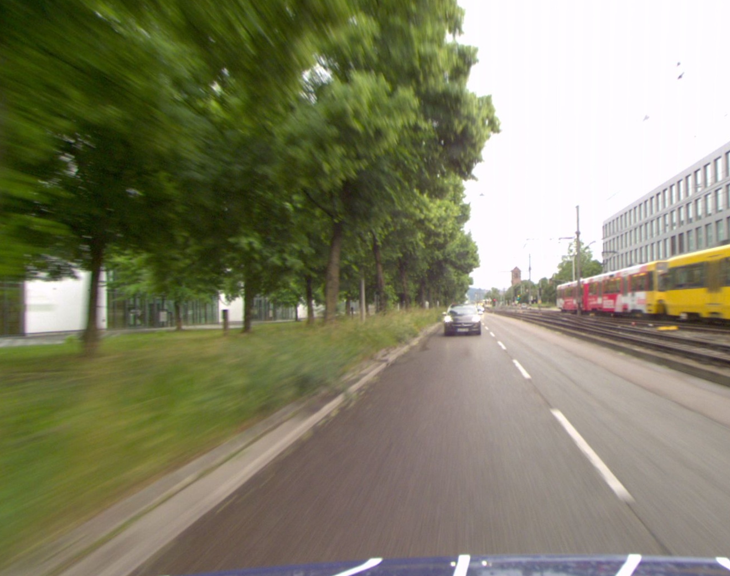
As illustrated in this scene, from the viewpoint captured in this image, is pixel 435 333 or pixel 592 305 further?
pixel 592 305

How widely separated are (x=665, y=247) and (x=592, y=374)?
221 feet

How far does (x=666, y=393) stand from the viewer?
24.8ft

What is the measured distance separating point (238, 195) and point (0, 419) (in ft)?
34.5

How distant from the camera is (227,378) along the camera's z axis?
680cm

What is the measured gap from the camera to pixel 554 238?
46.1m

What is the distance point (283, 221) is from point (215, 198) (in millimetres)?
2298

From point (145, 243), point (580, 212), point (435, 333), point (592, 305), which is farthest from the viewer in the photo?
point (580, 212)

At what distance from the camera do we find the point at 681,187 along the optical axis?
60379mm

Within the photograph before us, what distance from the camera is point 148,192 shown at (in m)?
17.8

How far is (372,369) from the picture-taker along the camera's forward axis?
39.5ft

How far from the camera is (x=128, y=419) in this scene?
197 inches

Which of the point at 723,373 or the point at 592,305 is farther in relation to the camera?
the point at 592,305

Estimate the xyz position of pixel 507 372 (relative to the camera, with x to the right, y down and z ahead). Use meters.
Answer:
(3.23, 1.89, 10.78)

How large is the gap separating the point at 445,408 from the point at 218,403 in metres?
3.20

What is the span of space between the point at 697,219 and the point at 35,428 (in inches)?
2650

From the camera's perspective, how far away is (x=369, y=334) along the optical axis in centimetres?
1380

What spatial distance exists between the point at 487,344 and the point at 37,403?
49.4ft

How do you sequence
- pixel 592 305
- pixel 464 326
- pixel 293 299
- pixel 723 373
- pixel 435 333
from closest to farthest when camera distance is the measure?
pixel 723 373 < pixel 464 326 < pixel 435 333 < pixel 592 305 < pixel 293 299

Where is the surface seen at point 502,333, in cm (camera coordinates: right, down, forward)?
(677, 220, 2345)

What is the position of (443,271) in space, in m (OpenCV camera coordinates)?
(7.28, -1.45, 44.24)

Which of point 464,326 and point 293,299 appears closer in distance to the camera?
point 464,326

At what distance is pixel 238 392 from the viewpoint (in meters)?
6.59
